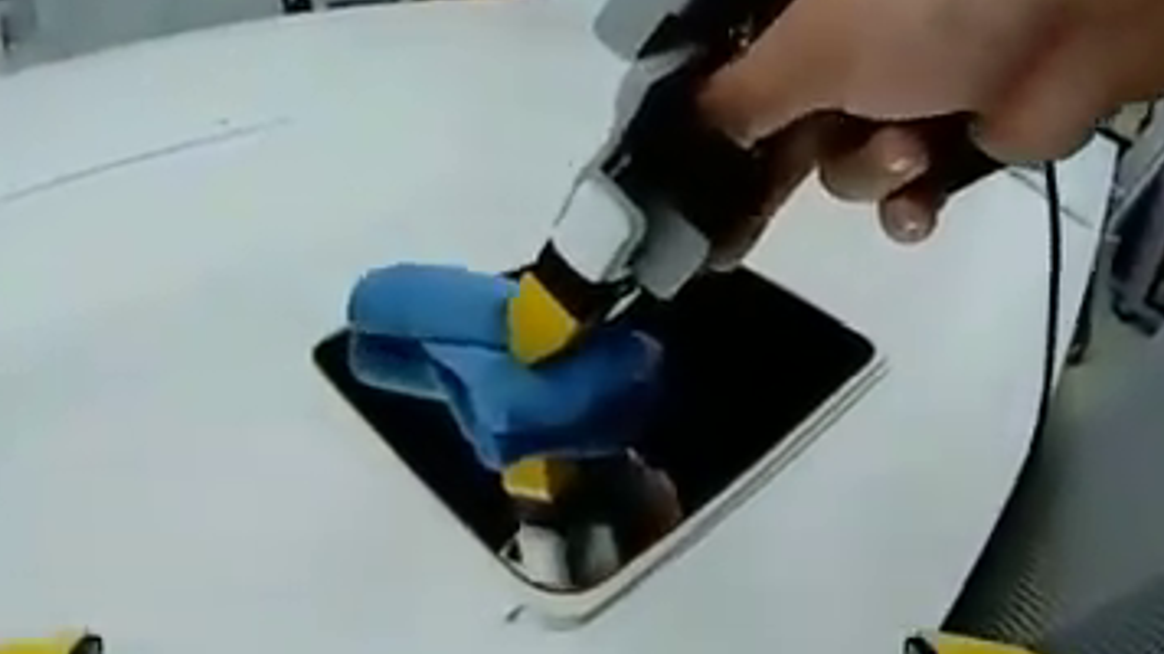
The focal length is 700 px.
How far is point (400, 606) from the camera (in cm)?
20.7
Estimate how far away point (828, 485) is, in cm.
25.2
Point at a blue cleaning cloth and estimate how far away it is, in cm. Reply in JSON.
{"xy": [426, 325], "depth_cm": 27.5}
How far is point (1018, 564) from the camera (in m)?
0.21
